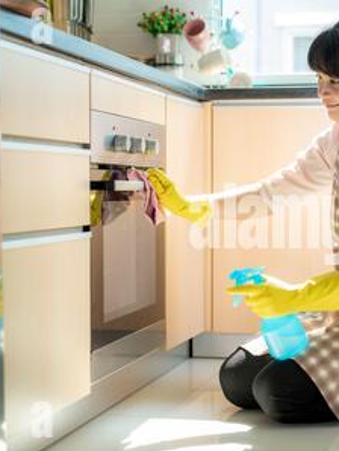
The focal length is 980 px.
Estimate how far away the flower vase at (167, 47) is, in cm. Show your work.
Opposite edges: (169, 33), (169, 65)
Real span: about 11.1 cm
Span in pixels = 65 - 33 = 32 px
Depth = focal length * real span / span in pixels = 980 * 11.1 / 32 = 339.9 cm
